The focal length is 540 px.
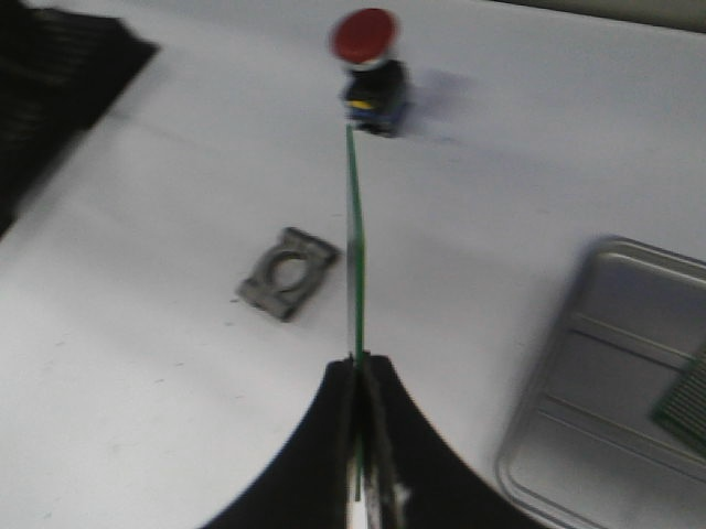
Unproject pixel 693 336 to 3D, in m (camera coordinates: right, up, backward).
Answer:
(0.169, -0.042, -0.269)

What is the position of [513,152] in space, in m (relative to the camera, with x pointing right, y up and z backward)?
(0.103, 0.062, -0.342)

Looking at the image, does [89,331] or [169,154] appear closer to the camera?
[89,331]

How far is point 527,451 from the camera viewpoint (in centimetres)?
26.5

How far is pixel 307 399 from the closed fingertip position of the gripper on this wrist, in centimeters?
19.6

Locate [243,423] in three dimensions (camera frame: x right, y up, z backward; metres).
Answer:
(-0.060, -0.097, -0.307)

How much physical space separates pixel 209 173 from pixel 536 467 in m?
0.28

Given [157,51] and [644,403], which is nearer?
[644,403]

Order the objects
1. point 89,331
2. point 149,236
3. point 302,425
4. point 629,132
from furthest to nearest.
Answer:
point 149,236 > point 89,331 > point 629,132 > point 302,425

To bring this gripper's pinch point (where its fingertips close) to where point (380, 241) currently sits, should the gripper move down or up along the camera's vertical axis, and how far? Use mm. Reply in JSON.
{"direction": "up", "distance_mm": 38}

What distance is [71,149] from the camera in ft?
1.46

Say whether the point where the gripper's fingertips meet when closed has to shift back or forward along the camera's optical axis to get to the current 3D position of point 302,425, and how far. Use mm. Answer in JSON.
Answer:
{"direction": "back", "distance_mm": 30}

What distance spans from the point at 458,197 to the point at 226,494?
0.21m

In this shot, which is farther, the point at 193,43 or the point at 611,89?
the point at 193,43

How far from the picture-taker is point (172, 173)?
40.5 cm

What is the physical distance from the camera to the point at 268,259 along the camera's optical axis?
340 millimetres

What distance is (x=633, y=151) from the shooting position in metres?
0.32

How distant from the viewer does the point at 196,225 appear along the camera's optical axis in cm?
37.8

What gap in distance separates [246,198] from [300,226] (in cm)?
4.9

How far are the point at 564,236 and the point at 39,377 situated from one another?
337mm

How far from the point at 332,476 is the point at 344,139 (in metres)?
0.33

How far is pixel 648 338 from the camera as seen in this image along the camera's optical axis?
0.899 feet

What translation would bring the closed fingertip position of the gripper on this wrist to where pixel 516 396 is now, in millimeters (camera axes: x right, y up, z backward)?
(82, -42, -162)

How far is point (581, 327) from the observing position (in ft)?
0.93

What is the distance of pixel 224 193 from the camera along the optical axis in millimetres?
385

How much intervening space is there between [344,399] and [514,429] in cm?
20.4

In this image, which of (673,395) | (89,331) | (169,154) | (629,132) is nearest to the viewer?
(673,395)
